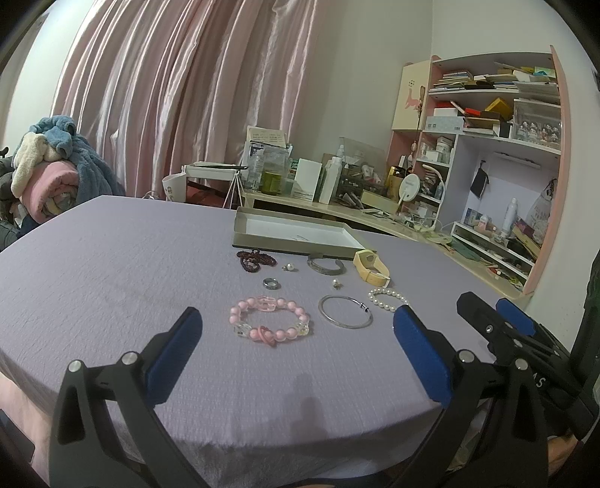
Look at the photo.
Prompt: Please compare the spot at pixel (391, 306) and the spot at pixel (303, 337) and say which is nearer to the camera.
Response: spot at pixel (303, 337)

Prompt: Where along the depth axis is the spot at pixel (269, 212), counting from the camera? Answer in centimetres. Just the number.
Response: 58.4

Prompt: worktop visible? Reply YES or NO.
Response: YES

